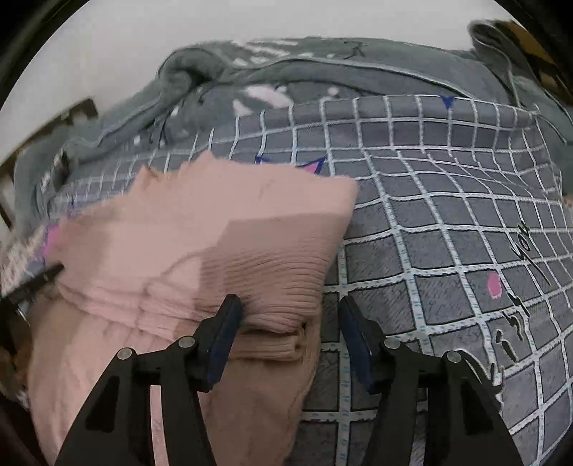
[request] Can you tell how much farther the camera is from point [456, 117] than from point [147, 350]?
[reply] 8.2 cm
[request] Camera-to-point [304, 86] range?
[reply] 26.6 cm
[request] camera to point [118, 156] distance pls
[reply] 32.8 cm
[request] How far does the camera sit from point [158, 168]?
[reply] 30.2 cm
[request] Distance of point [147, 350] relative to point [304, 86]?
[reply] 35.8 cm
[request] Depth estimate for point [260, 84], please.
[reply] 27.6 cm
